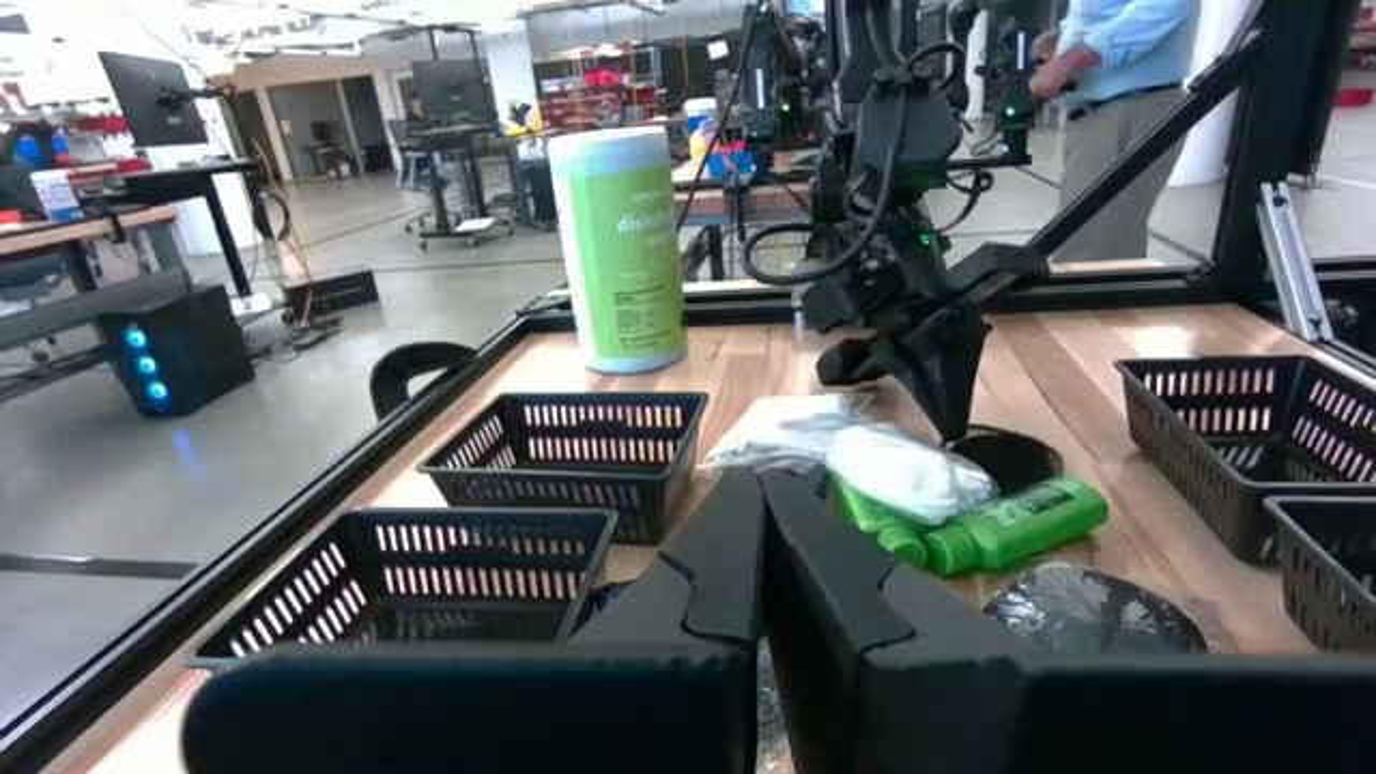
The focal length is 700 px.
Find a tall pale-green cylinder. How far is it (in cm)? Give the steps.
Pixel: (609, 164)
Endpoints: (605, 132), (639, 370)
Apparent size = √((639 - 605)² + (370 - 132)²) = 240 px
Real size ≈ 21.5 cm
Distance = focal length · real size / apparent size = 700 · 21.5 / 240 = 62.7 cm
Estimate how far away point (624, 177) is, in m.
0.600
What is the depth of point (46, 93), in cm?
324.6
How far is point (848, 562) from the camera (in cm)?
7.4
